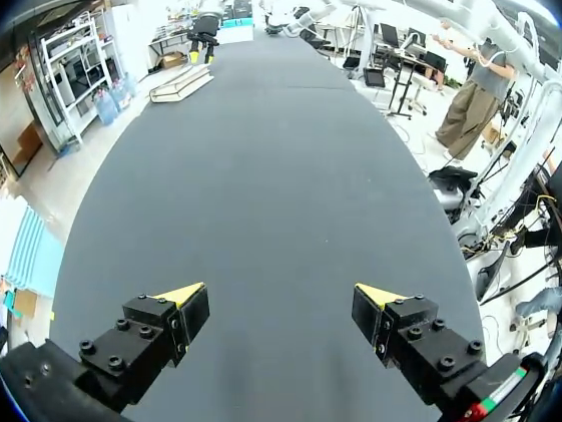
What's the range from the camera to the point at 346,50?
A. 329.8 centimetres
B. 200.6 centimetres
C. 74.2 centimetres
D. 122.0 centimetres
A.
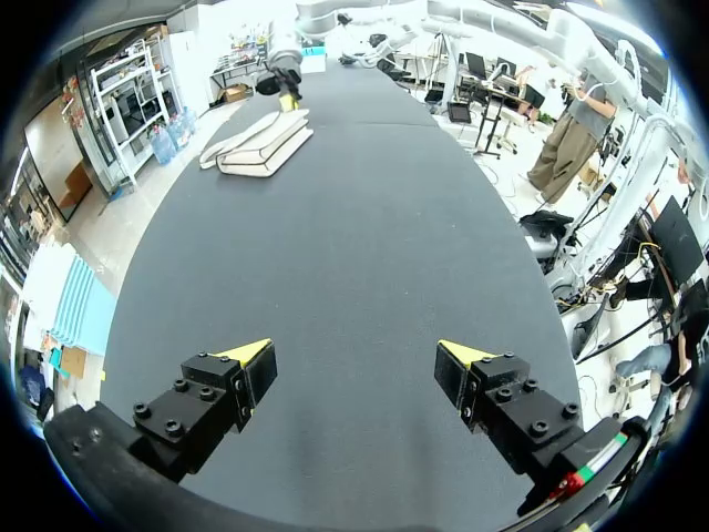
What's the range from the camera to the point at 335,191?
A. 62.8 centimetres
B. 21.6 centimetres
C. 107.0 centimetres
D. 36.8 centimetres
D.
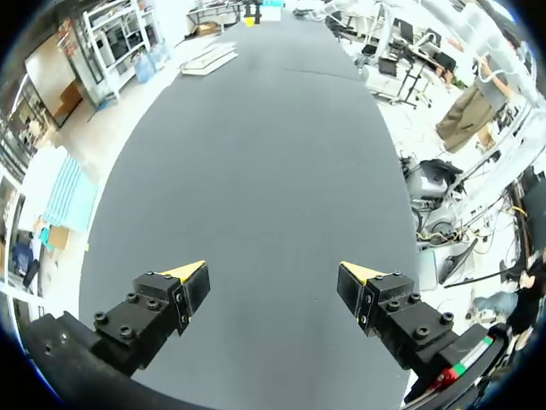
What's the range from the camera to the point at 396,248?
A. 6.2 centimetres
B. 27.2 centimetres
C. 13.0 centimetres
B.
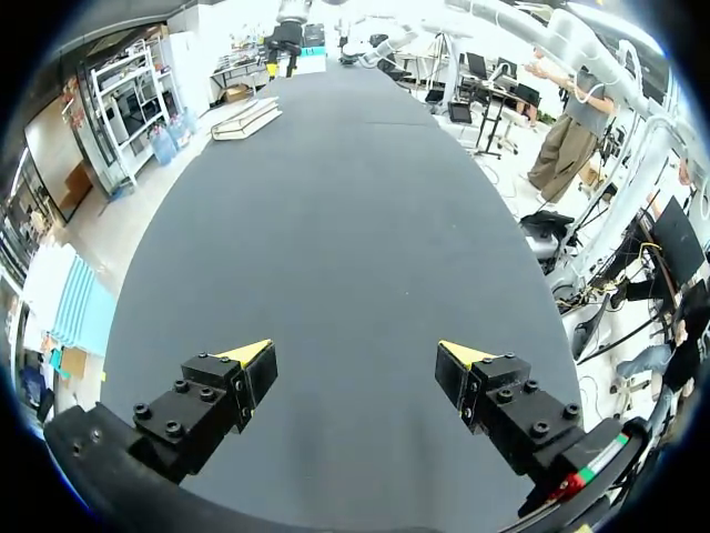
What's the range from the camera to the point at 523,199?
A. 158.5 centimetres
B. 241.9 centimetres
A.
